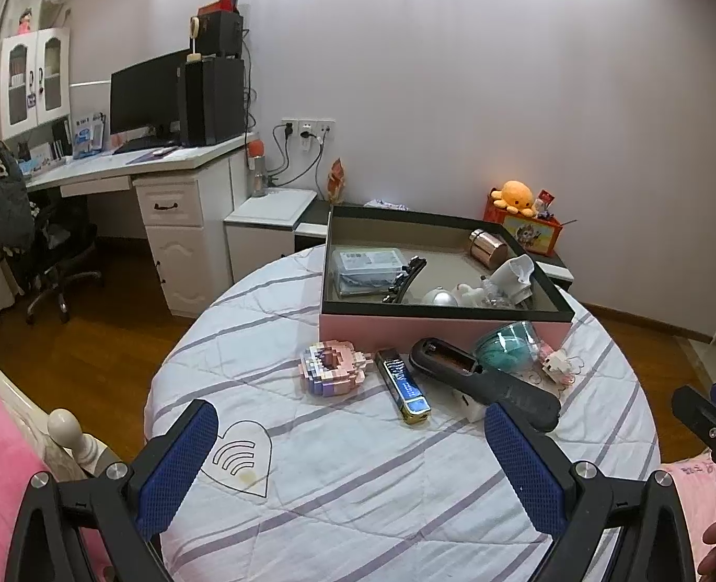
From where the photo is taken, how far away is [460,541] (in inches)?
6.53

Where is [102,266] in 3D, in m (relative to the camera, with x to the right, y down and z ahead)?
(-1.656, -0.188, 1.610)

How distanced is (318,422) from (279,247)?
108.2 cm

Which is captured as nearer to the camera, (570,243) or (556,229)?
(556,229)

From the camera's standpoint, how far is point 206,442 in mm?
92

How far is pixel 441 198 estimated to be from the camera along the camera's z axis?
144.3cm

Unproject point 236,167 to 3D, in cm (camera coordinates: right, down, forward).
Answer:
(-50.9, -53.1, 122.8)

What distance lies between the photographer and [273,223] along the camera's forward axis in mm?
1198

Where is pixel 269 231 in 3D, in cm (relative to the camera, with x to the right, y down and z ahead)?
(-34.2, -23.5, 121.4)

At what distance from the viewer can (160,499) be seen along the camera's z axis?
59 mm

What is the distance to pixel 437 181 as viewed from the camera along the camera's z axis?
139.9 cm

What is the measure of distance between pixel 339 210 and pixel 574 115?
1404 millimetres

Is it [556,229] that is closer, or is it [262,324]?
[262,324]

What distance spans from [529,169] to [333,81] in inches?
38.26

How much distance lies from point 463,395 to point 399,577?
168 mm

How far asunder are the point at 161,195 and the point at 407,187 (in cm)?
104.9

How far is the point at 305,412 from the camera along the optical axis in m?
0.251

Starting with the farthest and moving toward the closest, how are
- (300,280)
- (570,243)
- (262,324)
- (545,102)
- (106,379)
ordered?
(570,243) → (545,102) → (106,379) → (300,280) → (262,324)

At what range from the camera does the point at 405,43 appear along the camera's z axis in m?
1.050

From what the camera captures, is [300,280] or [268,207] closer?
[300,280]

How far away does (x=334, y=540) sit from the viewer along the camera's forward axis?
0.165m

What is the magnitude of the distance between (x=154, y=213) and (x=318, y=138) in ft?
2.548

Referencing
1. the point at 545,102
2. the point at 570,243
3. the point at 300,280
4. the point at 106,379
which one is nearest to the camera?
the point at 300,280
